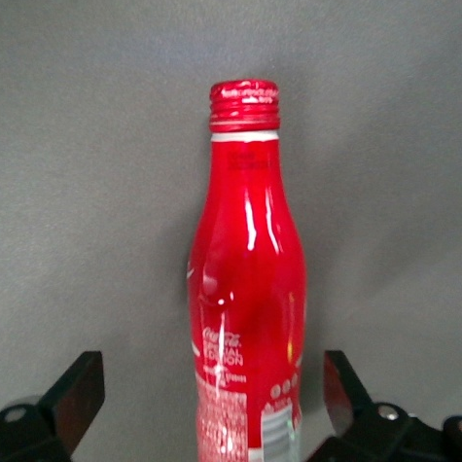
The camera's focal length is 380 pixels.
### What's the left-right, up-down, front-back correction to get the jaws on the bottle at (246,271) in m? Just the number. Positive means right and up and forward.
0.015, 0.038, -0.005

